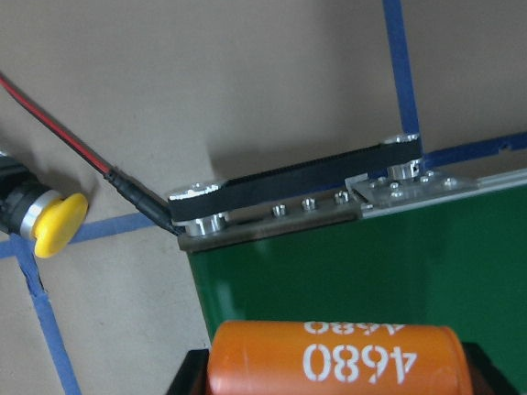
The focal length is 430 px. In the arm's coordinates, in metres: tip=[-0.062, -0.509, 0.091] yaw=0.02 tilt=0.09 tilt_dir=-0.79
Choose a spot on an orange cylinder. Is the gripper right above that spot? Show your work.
Orange cylinder: pixel (284, 373)
Going straight down, the gripper lands at: (319, 321)
Offset right in the picture ≈ -0.018 m
Offset up in the picture ≈ 0.013 m (as if seen from straight overhead; perspective puts the point's pixel below the landing spot)
Picture right, in the arm's axes = (cos(yaw), sin(yaw)) = (cos(0.02), sin(0.02)) = (1.000, 0.020)
Picture up, in the arm's axes = (-sin(yaw), cos(yaw)) = (-0.020, 1.000)
Move = offset right × picture right + offset up × picture up = -0.018 × (1.000, 0.020) + 0.013 × (-0.020, 1.000) = (-0.018, 0.013) m
New position = tip + move = (-0.062, -0.509) + (-0.018, 0.013) = (-0.080, -0.496) m
Distance to move = √((-0.018)² + 0.013²) = 0.022 m
Lined up (within 0.02 m)? 0.022 ≥ 0.02, so no
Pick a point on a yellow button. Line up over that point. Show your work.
Yellow button: pixel (61, 217)
Going straight down, the gripper lands at: (319, 321)
Offset right in the picture ≈ -0.128 m
Offset up in the picture ≈ 0.044 m
Picture right, in the arm's axes = (cos(yaw), sin(yaw)) = (cos(0.02), sin(0.02)) = (1.000, 0.020)
Picture up, in the arm's axes = (-sin(yaw), cos(yaw)) = (-0.020, 1.000)
Move = offset right × picture right + offset up × picture up = -0.128 × (1.000, 0.020) + 0.044 × (-0.020, 1.000) = (-0.129, 0.041) m
New position = tip + move = (-0.062, -0.509) + (-0.129, 0.041) = (-0.191, -0.468) m
Distance to move = √((-0.129)² + 0.041²) = 0.135 m
Lined up already (within 0.02 m)? 0.135 ≥ 0.02, so no
